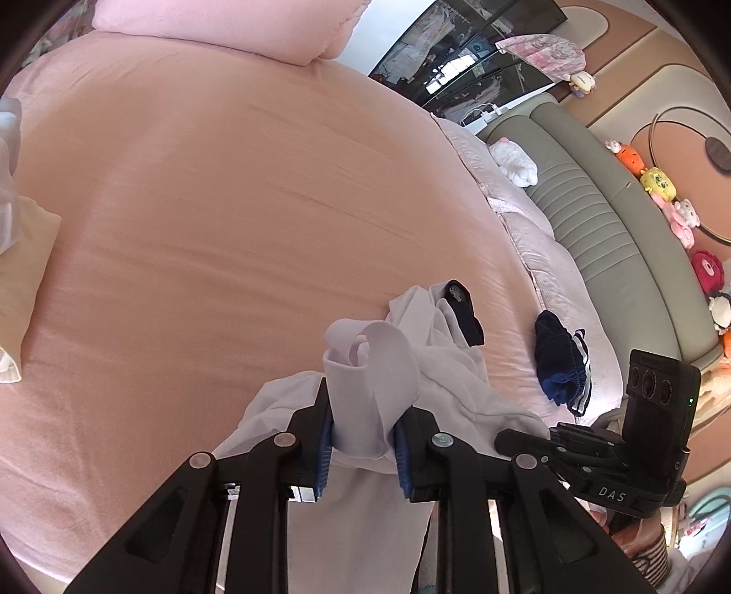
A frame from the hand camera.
Query: Given 30 cm, is the surface at column 292, row 363 nearer the camera than that? True or false?
Result: True
Query: Which is nearest the camera out of the pink bed sheet at pixel column 205, row 205 and the grey padded headboard at pixel column 594, row 219? Reply in plain English.
Result: Between the pink bed sheet at pixel column 205, row 205 and the grey padded headboard at pixel column 594, row 219, the one more in the foreground is the pink bed sheet.
Query: At what distance from the camera does the surface at column 362, row 319 appear? A rough figure will do. Reply in plain English.
Result: By my estimate, the surface at column 362, row 319 is 26 cm from the camera.
Query: which one is more distant the surface at column 193, row 109 or the surface at column 427, row 437
Reply in plain English.
Result: Given the surface at column 193, row 109 and the surface at column 427, row 437, the farther one from the lens is the surface at column 193, row 109.
Query: From the camera's point of view, which is nearer: the surface at column 276, row 320 or the surface at column 343, row 89? Reply in plain English.
Result: The nearer to the camera, of the surface at column 276, row 320 and the surface at column 343, row 89, is the surface at column 276, row 320.
Query: Find the depth of the surface at column 266, row 262. A rough figure will do. Reply in plain English.
Result: The distance between the lens and the surface at column 266, row 262 is 23 cm.
